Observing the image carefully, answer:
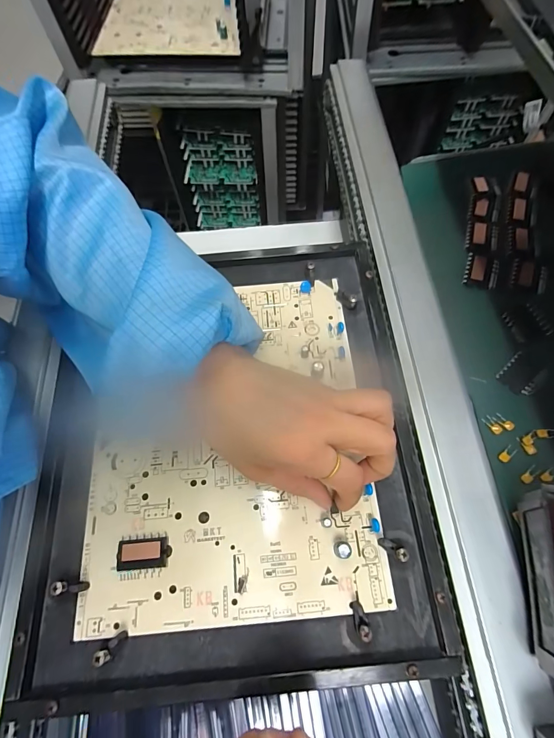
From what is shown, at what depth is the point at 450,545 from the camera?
0.787 feet

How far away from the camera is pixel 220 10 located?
53.9 centimetres

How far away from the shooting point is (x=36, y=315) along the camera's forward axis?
1.045ft

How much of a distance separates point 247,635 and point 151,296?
0.215 m

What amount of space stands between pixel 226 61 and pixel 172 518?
0.596 meters

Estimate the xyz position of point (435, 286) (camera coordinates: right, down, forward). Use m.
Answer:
(0.142, -0.073, 0.323)

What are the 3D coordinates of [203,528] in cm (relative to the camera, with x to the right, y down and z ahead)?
(-5.2, 11.3, 25.0)

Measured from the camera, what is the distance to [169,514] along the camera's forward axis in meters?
0.255

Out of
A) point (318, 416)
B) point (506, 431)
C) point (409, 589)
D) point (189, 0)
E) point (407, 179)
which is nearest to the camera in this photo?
point (318, 416)

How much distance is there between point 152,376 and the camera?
20.0cm

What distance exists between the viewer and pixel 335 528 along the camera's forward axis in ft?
0.810

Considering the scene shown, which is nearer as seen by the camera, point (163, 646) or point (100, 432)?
point (163, 646)

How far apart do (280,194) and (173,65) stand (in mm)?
393

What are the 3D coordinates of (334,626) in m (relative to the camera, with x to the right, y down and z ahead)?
(0.037, 0.164, 0.224)

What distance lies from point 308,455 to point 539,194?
0.353m

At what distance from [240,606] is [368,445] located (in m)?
0.136

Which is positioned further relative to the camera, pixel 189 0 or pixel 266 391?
pixel 189 0

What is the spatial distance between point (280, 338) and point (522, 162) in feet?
0.986

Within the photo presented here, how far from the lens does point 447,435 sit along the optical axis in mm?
266

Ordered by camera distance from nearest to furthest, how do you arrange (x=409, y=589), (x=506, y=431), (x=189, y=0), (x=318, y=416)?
(x=318, y=416) < (x=409, y=589) < (x=506, y=431) < (x=189, y=0)

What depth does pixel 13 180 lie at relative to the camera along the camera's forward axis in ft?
0.682

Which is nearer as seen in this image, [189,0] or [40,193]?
[40,193]

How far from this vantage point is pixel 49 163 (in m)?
0.218
